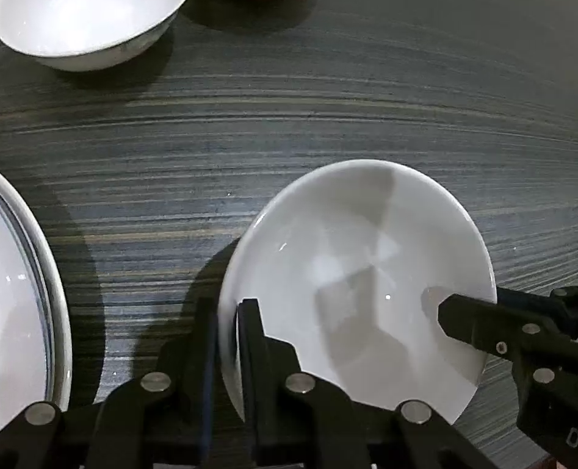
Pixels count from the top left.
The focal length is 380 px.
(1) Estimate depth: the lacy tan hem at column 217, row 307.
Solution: I don't see any lacy tan hem in this image.
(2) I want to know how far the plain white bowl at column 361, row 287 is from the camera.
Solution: Its depth is about 0.155 m.
